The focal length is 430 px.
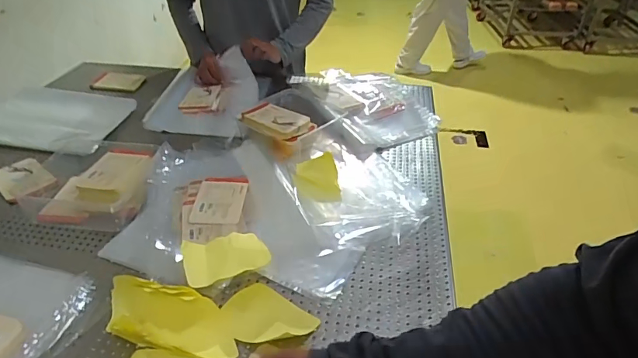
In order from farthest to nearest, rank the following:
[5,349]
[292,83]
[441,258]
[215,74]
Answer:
[292,83]
[215,74]
[441,258]
[5,349]

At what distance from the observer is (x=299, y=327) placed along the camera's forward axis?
1.987ft

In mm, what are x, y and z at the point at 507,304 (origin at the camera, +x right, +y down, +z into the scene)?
(159, 107, 368)

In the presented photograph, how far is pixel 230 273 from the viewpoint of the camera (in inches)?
25.58

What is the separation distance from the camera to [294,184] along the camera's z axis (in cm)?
80.6

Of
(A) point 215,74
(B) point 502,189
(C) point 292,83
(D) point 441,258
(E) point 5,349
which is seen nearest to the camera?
(E) point 5,349

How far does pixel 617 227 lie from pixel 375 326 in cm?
217.3

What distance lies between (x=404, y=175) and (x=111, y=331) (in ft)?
1.928

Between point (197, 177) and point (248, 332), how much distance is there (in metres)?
0.351

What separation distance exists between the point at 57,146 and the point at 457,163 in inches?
83.36

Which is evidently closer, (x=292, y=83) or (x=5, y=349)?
(x=5, y=349)

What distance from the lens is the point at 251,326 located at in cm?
59.3

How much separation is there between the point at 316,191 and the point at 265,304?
262 millimetres

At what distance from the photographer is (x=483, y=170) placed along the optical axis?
2472 millimetres

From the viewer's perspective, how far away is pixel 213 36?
1.335 m

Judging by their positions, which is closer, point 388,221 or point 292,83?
point 388,221

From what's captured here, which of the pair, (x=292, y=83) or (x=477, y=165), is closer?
(x=292, y=83)

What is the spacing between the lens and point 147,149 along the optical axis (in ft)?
2.731

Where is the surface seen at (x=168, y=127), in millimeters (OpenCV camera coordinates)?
(-359, -123, 1040)

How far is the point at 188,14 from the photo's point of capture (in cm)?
126.9

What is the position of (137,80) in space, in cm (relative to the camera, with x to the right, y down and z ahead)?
(-47.9, -26.1, 114.9)

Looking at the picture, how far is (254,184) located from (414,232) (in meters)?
0.304

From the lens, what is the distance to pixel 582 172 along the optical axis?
2361 mm
